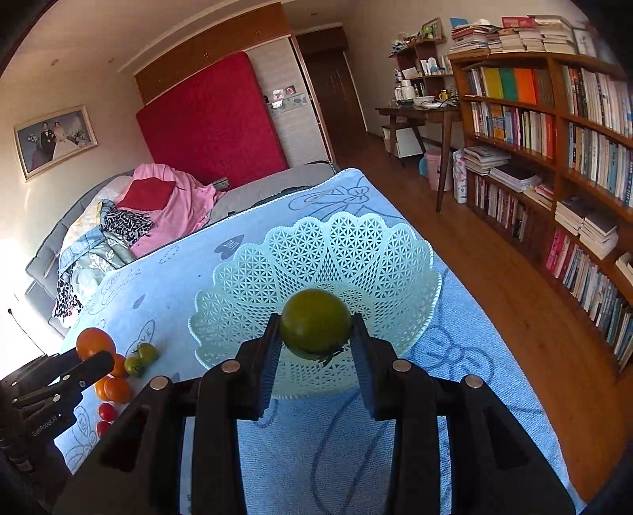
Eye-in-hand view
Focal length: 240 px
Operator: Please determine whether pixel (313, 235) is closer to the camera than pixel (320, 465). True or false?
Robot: False.
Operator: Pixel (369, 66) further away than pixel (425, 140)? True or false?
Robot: True.
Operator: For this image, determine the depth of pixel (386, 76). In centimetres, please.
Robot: 257 centimeters.
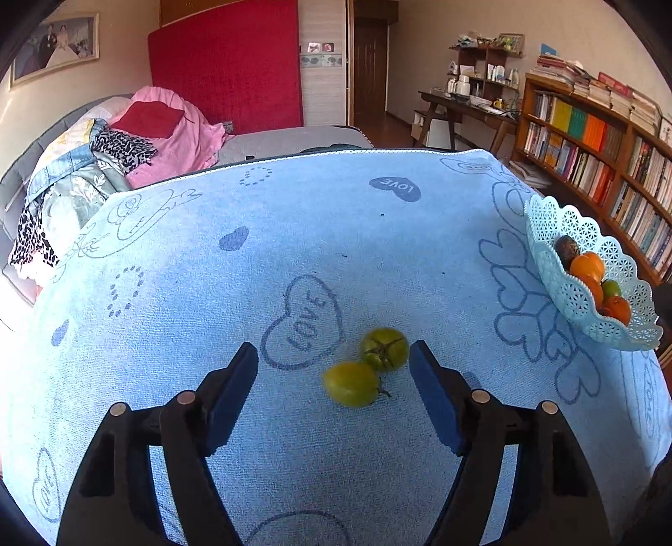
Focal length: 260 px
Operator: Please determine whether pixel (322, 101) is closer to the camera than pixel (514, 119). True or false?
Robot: False.
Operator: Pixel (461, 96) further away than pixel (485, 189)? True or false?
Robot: True.
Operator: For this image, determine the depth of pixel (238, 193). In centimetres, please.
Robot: 32 centimeters.
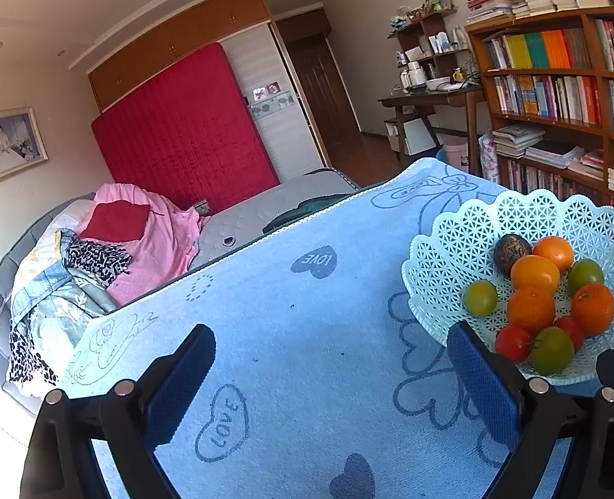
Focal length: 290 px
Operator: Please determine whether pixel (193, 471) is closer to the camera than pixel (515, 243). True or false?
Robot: True.
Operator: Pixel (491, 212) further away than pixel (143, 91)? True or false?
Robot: False.
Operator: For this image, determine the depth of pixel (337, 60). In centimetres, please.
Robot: 440 centimeters.
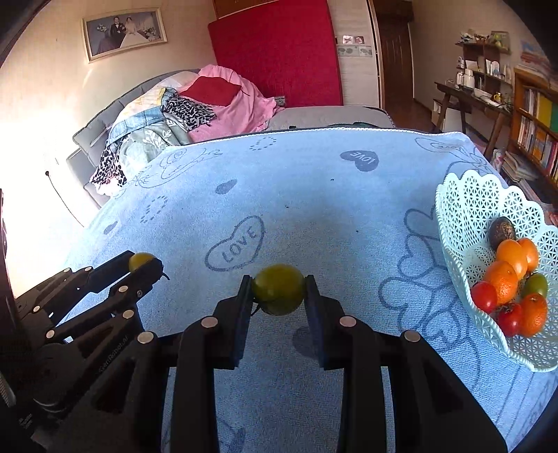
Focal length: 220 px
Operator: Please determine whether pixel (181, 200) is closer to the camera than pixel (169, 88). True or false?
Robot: True.
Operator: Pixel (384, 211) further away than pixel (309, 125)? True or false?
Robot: False.
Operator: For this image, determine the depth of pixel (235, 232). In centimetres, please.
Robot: 24 centimeters.
